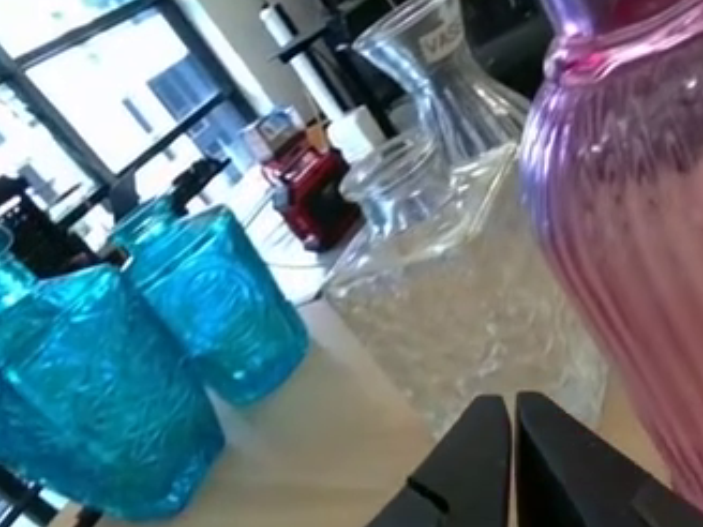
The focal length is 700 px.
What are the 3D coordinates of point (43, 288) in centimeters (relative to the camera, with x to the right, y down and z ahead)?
(-11.7, 1.0, 28.4)

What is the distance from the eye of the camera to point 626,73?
0.272 ft

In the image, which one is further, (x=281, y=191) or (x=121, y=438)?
(x=281, y=191)

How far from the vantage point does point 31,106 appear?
12.597 ft

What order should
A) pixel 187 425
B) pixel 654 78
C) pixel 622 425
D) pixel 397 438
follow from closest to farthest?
pixel 654 78
pixel 622 425
pixel 397 438
pixel 187 425

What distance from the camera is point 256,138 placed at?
4.53m

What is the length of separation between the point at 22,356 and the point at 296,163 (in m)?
3.67

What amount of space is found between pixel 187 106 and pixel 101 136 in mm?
641

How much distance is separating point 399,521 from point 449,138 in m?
0.17

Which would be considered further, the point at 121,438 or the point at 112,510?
the point at 112,510

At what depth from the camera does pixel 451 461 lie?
3.08 inches

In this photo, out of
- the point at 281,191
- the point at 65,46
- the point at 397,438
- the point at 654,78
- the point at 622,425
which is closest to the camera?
the point at 654,78

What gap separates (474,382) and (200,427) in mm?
155

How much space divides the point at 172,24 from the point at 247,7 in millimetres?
480

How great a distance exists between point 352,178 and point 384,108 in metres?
3.90

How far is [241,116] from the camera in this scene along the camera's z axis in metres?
4.78

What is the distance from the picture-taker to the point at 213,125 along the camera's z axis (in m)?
4.58

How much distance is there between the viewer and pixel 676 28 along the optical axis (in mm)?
79

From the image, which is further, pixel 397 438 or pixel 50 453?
pixel 50 453

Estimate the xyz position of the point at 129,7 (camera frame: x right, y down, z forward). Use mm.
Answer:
(-1300, -1520, 4417)

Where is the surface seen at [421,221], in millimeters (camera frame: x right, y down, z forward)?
(18, -11, 179)

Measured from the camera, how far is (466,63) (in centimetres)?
22.1

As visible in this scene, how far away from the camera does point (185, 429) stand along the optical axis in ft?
0.97
